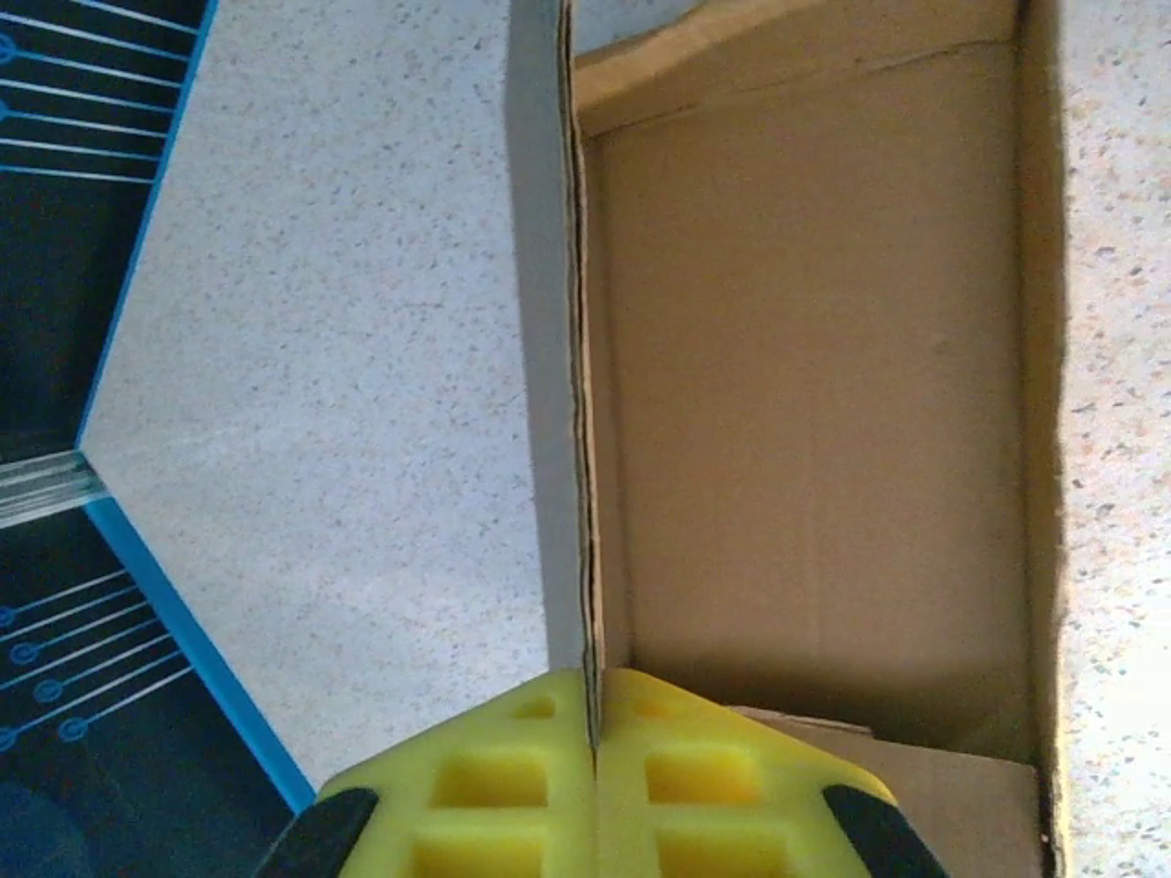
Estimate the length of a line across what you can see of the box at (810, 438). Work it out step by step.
Physical span ≈ 22.0 cm
Opposite edges: (531, 438), (1054, 438)
Span in the image = 1054 - 531 = 523 px
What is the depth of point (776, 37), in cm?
24.3
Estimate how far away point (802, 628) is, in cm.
29.2
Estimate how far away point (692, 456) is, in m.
0.298
